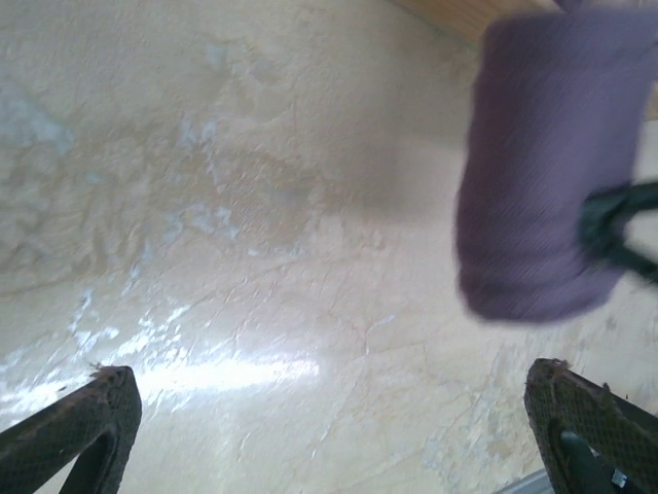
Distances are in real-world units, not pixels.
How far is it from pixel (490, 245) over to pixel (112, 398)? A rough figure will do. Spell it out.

Twelve centimetres

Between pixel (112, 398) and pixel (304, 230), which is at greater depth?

Pixel (304, 230)

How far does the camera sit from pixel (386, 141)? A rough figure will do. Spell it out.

Twenty centimetres

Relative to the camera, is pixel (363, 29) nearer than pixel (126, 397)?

No

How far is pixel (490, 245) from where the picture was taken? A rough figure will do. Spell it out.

Fourteen centimetres

